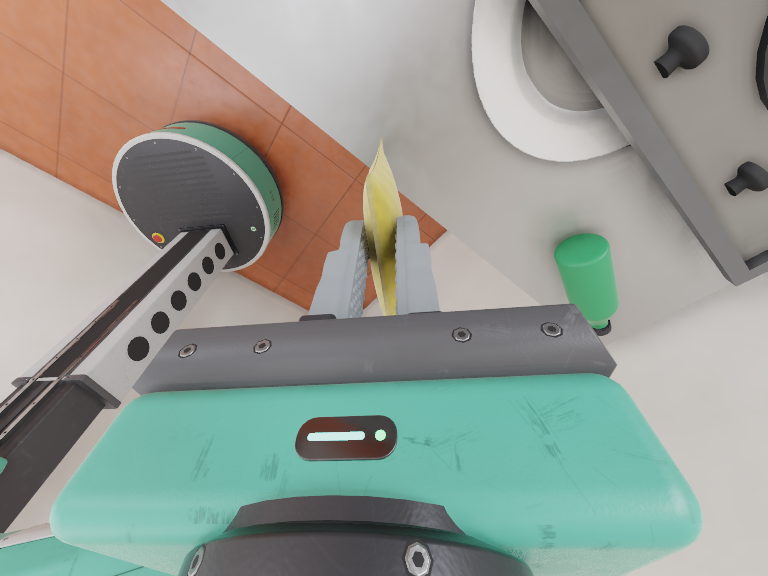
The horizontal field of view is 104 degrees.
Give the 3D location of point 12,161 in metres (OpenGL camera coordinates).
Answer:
(-1.614, 0.550, -1.301)

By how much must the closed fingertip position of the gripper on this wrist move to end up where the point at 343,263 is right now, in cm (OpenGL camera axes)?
(-1.6, -1.9, 3.7)

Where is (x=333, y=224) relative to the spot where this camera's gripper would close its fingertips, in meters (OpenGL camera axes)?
(-0.250, 0.286, -1.323)

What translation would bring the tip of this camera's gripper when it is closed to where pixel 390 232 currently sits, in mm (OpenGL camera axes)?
(4, -1, 12)

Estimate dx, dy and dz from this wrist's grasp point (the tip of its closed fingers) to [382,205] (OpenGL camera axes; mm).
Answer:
(0, 9, 23)

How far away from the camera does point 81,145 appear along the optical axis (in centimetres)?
128.3

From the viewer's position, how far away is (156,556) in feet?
0.192

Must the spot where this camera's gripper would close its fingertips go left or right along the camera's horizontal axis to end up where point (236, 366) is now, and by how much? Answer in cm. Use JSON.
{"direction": "left", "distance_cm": 3.5}

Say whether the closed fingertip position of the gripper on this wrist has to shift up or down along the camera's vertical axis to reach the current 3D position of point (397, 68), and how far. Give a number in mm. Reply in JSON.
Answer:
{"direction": "up", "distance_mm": 199}

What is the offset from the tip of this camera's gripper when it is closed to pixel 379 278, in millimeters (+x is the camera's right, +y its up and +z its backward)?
(-2, -24, -2)

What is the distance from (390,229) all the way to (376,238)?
1.3 centimetres

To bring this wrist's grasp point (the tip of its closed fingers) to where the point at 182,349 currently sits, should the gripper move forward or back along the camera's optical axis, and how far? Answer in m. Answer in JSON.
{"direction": "back", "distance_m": 0.083}

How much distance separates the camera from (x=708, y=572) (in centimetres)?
39.3

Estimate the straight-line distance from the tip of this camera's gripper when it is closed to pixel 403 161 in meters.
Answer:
0.245

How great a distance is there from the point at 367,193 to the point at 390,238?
0.033 meters

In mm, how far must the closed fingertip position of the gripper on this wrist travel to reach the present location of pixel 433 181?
255

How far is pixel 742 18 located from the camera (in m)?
0.254

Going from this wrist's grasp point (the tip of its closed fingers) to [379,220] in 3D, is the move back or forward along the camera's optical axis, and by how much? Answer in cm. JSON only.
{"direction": "back", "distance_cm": 2.2}

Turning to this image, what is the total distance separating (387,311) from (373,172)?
0.075m

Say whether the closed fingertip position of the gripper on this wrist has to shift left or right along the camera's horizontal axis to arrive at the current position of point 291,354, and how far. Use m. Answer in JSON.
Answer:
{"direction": "left", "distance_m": 0.022}
